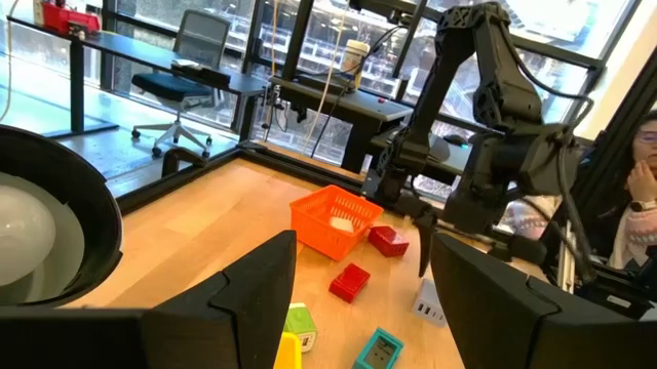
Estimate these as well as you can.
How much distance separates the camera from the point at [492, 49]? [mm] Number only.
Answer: 484
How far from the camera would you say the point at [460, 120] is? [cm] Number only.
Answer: 328.6
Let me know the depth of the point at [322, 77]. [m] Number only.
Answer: 1.273
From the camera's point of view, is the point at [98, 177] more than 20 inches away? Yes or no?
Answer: no
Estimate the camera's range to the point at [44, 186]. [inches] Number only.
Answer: 8.8
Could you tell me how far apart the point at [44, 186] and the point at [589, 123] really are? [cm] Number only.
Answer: 354.3
